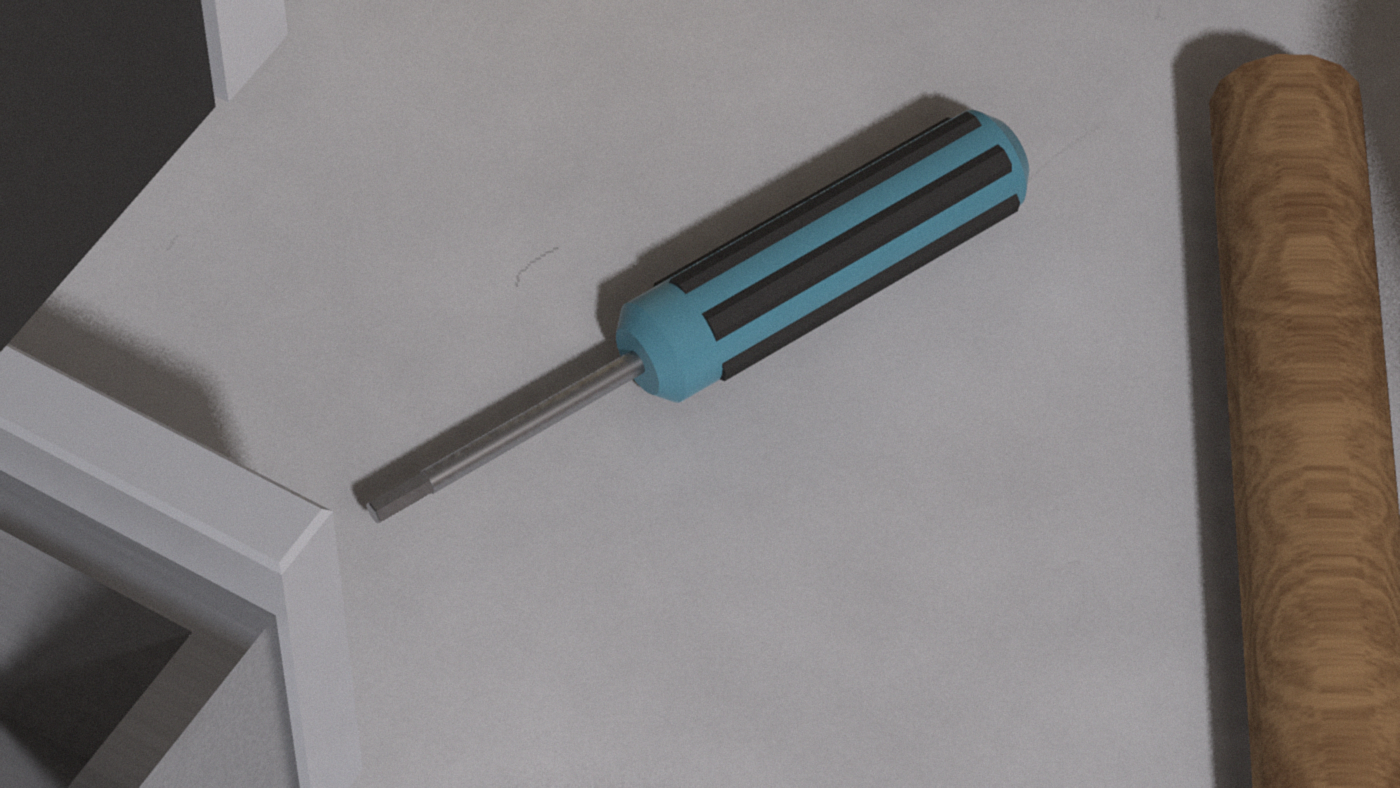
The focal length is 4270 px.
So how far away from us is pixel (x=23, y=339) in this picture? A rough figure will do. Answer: 68cm
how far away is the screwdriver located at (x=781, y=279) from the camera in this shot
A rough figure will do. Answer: 67cm
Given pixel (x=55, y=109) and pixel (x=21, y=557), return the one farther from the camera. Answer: pixel (x=21, y=557)
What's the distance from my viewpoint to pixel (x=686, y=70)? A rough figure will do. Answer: 72cm
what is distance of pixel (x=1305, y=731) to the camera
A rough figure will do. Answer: 61cm
